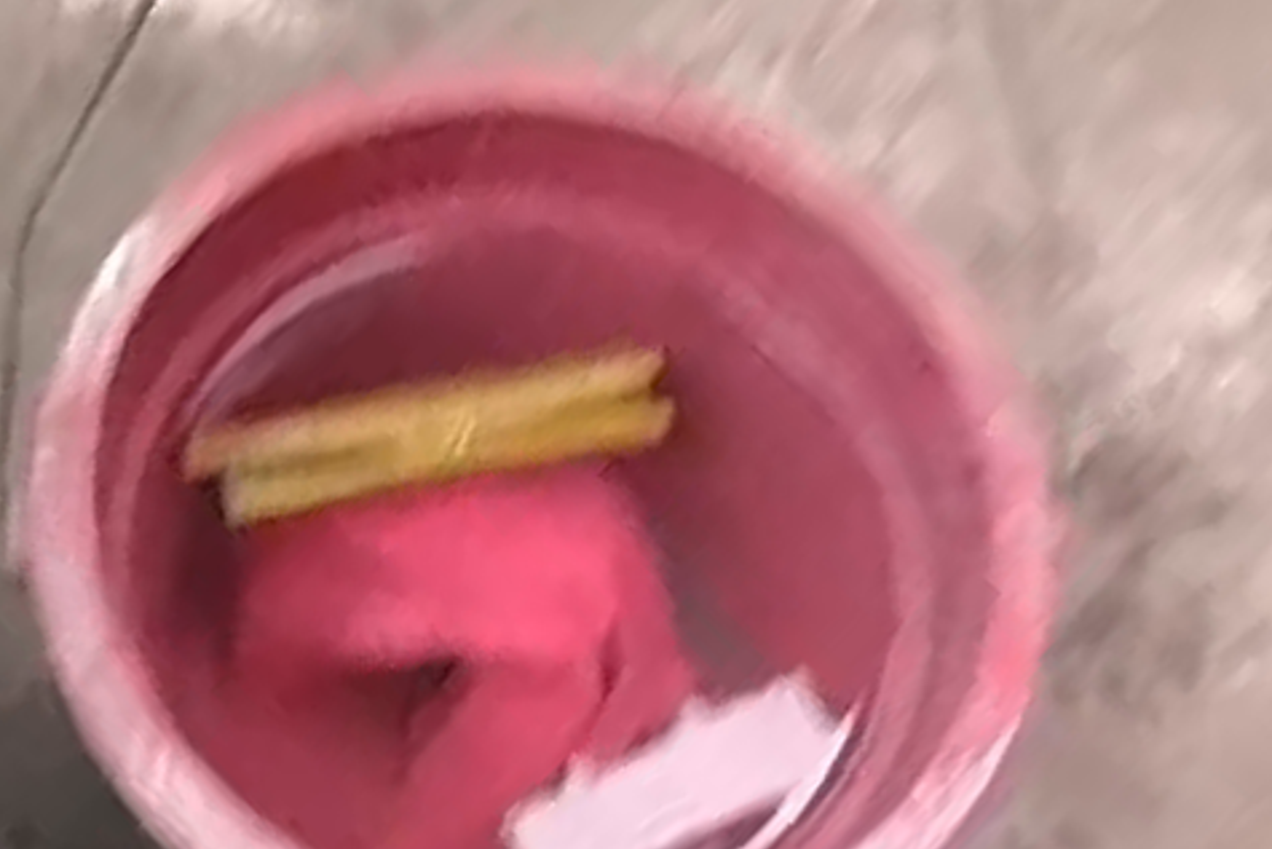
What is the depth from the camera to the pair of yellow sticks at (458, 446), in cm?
59.4
